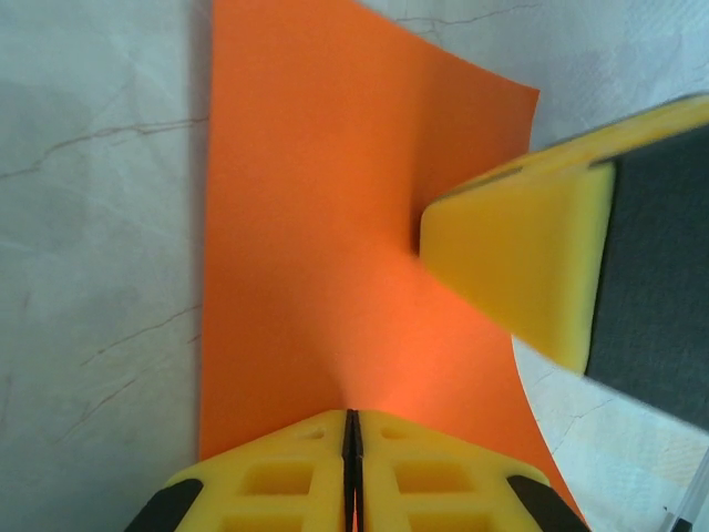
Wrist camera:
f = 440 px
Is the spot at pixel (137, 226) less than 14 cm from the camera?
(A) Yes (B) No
(A)

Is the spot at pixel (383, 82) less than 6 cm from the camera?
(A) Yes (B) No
(B)

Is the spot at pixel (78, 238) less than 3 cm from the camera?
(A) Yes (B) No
(B)

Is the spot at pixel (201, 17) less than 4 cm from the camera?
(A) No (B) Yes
(A)

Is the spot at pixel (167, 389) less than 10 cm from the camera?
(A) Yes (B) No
(A)

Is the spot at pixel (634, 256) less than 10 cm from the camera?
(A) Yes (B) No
(A)

